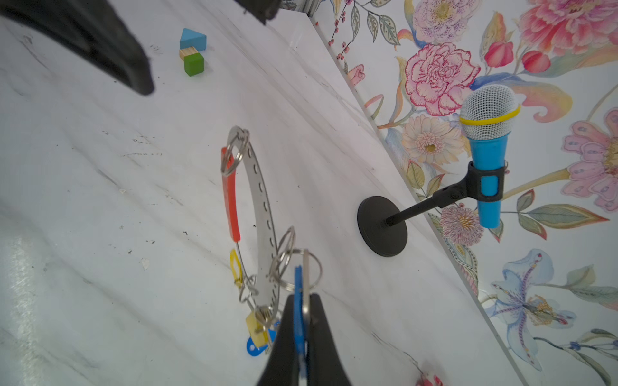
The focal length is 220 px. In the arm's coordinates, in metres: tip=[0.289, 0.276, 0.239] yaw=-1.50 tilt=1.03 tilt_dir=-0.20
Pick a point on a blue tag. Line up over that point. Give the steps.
Blue tag: pixel (298, 284)
Where the gripper would land: (225, 309)
Gap right in the image ≈ -0.010 m (measured parallel to the ground, though from here the point appears right of the landing spot)
Gap up in the image ≈ 0.006 m
Image right, in the arm's axes = (cos(yaw), sin(yaw)) = (cos(-1.50), sin(-1.50)) = (0.071, -0.997)
Image up, in the arm's axes = (-sin(yaw), cos(yaw)) = (0.997, 0.071)
Move = gap right * image right + gap up * image up = -0.010 * (0.071, -0.997) + 0.006 * (0.997, 0.071) = (0.005, 0.010) m
Target = tip + move = (0.289, 0.276) + (0.005, 0.010) = (0.294, 0.286) m
Length of the move = sqrt(0.005^2 + 0.010^2) = 0.011 m
Lined up already (within 0.02 m)? 0.011 < 0.02, so yes
